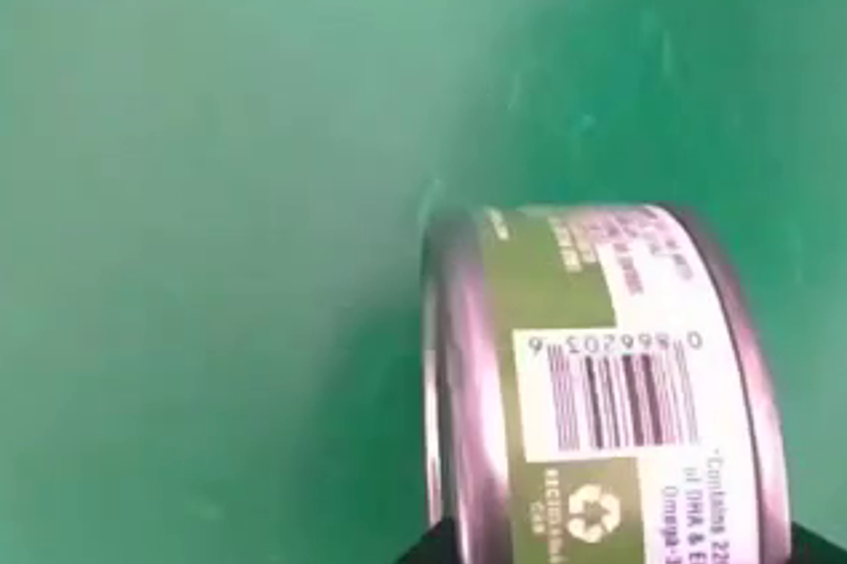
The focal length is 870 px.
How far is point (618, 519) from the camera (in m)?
0.09
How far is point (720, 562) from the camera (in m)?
0.09
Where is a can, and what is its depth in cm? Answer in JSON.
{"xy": [607, 474], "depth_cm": 8.7}
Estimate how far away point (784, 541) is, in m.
0.09
